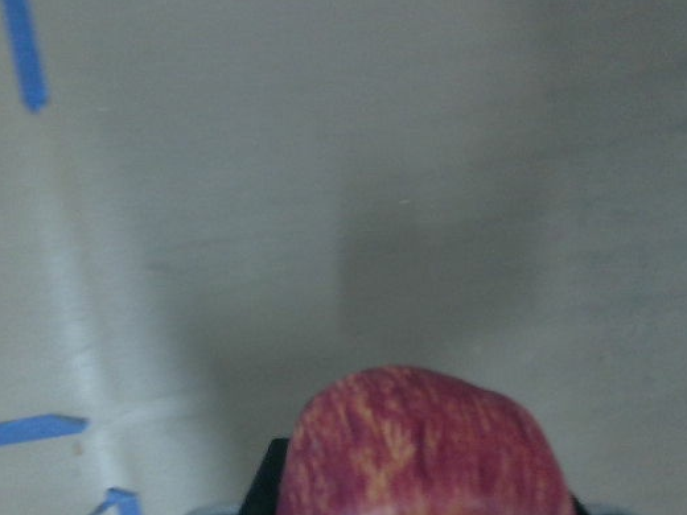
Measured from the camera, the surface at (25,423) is 21.0 cm away.
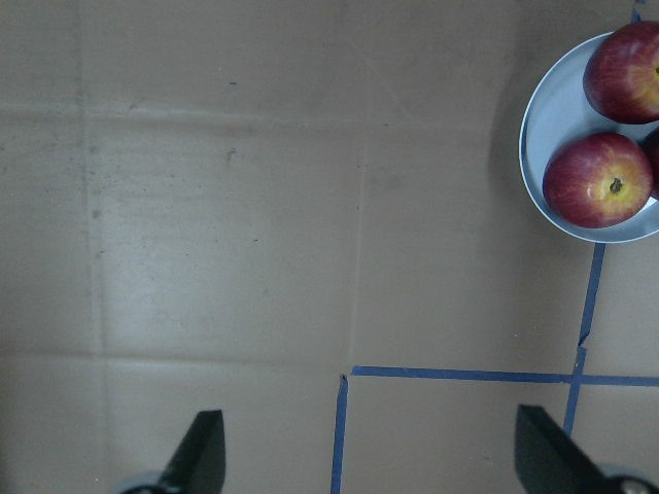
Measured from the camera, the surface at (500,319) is 47.0 cm away.
